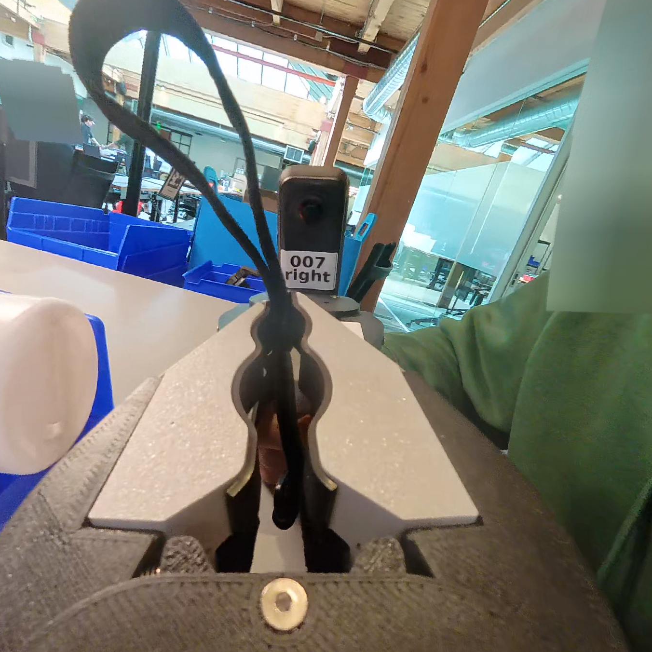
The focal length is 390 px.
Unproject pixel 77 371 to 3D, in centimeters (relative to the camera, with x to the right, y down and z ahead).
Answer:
(-11.2, 2.1, 16.2)

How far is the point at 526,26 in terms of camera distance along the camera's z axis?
3840mm

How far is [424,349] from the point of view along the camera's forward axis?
0.414 metres

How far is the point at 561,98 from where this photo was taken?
358.7cm

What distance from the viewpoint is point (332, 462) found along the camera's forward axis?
0.073m

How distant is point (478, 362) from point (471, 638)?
1.290 ft

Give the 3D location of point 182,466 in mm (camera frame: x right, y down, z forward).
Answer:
(-27, 27, 69)

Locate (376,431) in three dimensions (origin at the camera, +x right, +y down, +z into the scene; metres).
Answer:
(0.010, 0.022, 0.081)

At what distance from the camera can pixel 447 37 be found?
1.556 metres

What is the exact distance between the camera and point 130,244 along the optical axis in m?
0.623

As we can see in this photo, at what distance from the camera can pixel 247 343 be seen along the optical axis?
0.105m

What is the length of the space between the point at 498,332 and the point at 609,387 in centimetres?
13.9

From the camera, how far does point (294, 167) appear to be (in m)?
0.247

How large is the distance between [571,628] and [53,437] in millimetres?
174

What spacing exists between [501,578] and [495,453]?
2.5 cm

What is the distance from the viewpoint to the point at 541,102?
12.610ft
